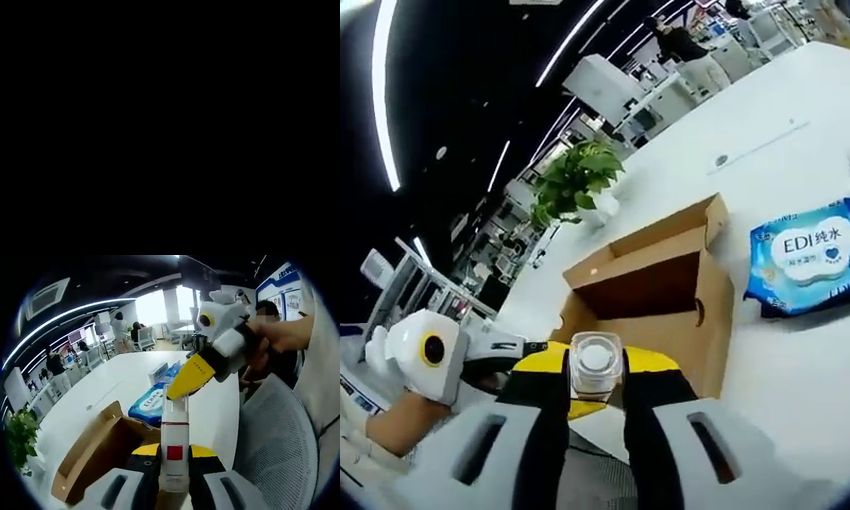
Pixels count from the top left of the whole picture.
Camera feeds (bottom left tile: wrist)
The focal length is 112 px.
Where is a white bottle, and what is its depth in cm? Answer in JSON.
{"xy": [174, 449], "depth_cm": 9.5}
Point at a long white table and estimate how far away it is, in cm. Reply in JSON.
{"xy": [114, 385], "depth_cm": 53.9}
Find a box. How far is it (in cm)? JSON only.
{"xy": [97, 454], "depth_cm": 16.7}
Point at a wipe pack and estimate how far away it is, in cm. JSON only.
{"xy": [150, 406], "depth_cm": 32.3}
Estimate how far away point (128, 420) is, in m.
0.226
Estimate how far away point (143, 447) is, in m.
0.093
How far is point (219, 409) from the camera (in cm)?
32.6
